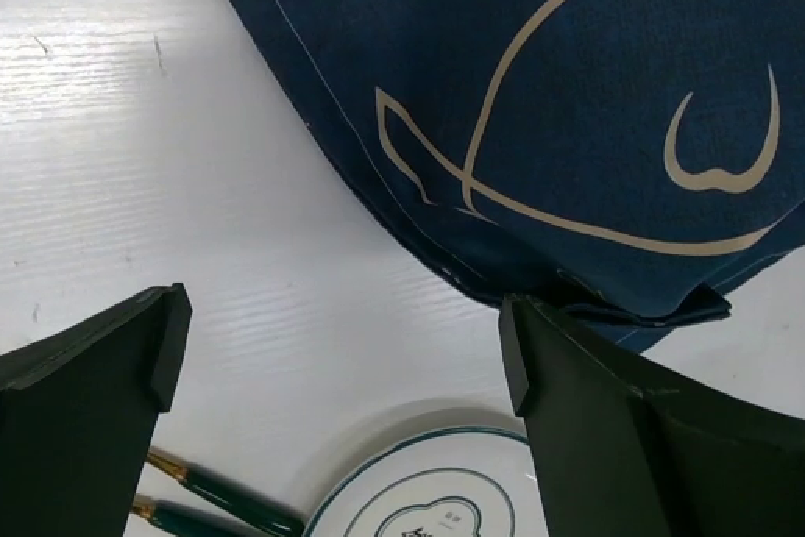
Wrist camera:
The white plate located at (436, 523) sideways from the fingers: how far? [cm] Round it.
right 5 cm
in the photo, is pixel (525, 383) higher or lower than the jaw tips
lower
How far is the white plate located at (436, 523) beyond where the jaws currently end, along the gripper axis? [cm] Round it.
2 cm
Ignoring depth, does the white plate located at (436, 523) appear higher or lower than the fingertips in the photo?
lower
